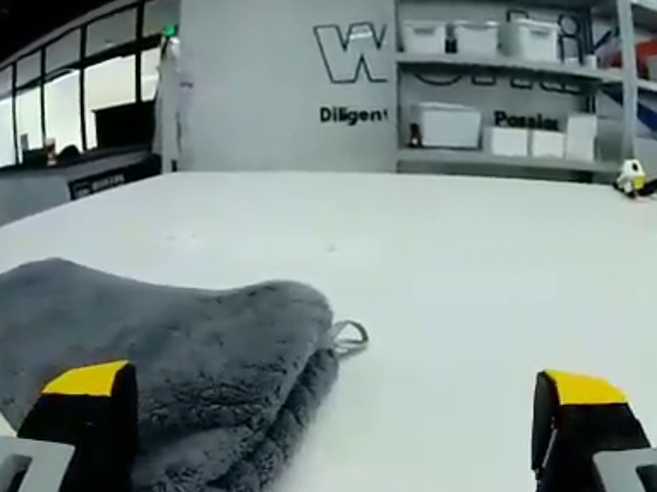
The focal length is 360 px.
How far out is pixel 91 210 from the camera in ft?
2.155

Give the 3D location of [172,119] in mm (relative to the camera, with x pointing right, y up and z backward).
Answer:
(-1153, 910, -2373)

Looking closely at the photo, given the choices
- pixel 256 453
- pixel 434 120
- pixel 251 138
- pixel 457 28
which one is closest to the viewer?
pixel 256 453

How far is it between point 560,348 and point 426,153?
1973 millimetres

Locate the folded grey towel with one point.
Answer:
(170, 366)

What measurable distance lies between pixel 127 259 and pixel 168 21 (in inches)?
150.12

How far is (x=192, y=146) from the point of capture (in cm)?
271.1

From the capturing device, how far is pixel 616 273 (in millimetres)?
327

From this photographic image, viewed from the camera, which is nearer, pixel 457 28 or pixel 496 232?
pixel 496 232

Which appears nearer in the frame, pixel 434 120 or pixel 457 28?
pixel 457 28

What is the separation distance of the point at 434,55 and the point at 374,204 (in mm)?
1540

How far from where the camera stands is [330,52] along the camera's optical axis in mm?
2399

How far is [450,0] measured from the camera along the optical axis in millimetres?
2058

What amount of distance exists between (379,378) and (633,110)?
2.300 meters

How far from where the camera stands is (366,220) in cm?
55.0

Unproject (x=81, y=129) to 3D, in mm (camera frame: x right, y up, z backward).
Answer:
(-3152, 1393, -3652)

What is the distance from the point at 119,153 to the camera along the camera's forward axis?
222.1cm

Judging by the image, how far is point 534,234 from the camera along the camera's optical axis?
1.526ft
